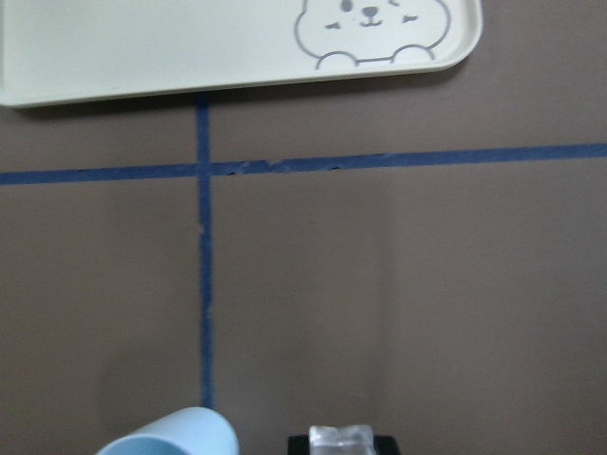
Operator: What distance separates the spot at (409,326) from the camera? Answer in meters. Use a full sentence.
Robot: Relative to the camera, the spot at (409,326) sits at a depth of 0.301 m.
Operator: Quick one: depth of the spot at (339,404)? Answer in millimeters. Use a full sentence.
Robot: From the lens, the spot at (339,404) is about 300 mm away.
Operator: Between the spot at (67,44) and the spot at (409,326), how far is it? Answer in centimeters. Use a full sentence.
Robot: The distance from the spot at (409,326) to the spot at (67,44) is 33.3 cm.
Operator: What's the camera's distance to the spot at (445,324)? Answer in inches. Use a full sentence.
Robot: Seen from the camera, the spot at (445,324) lies at a depth of 11.8 in.
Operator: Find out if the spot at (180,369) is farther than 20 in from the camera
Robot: no
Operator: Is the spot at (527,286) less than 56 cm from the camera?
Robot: yes
